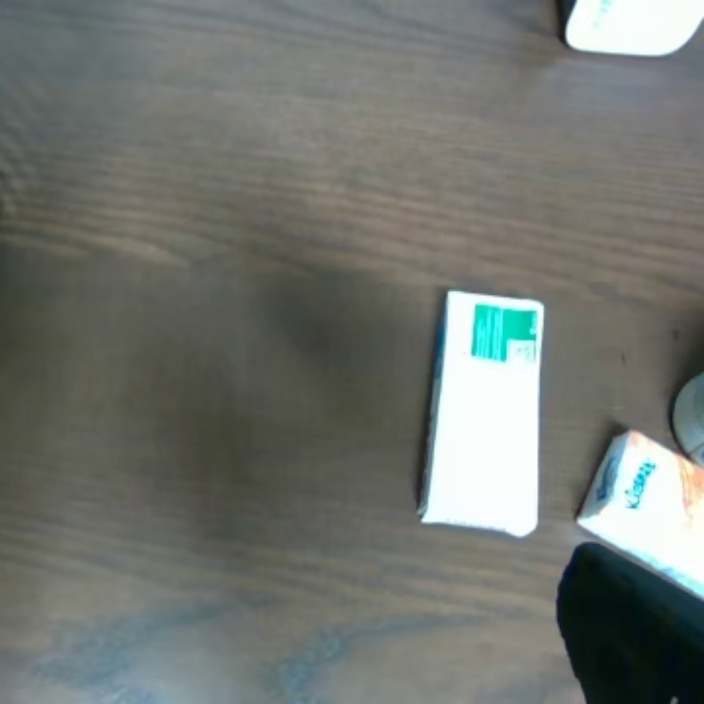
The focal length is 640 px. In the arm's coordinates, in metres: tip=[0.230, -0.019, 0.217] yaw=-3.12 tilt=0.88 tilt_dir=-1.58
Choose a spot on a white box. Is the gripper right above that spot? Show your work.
White box: at (480, 487)
Going straight down, the gripper lands at: (240, 620)
Offset right in the picture ≈ 0.113 m
Offset up in the picture ≈ 0.059 m
Picture right, in the arm's axes = (cos(yaw), sin(yaw)) = (cos(-3.12), sin(-3.12)) = (-1.000, -0.022)
Picture up, in the arm's axes = (-sin(yaw), cos(yaw)) = (0.022, -1.000)
Move = offset right × picture right + offset up × picture up = 0.113 × (-1.000, -0.022) + 0.059 × (0.022, -1.000) = (-0.112, -0.061) m
Goal = tip + move = (0.230, -0.019) + (-0.112, -0.061) = (0.118, -0.080) m
Length of the move = √((-0.112)² + (-0.061)²) = 0.128 m
Lined up (within 0.02 m)? 0.128 ≥ 0.02, so no
